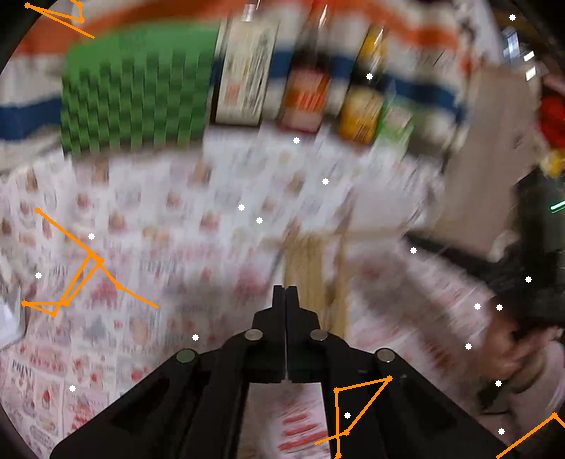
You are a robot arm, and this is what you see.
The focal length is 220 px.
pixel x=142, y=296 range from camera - 19.2cm
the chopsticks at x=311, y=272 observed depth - 27.7cm
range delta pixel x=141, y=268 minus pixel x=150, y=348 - 8.0cm
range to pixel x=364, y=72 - 25.8cm
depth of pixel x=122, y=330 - 15.0cm
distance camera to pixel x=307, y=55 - 22.9cm
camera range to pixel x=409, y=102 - 33.2cm
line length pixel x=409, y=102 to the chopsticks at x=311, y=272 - 40.5cm
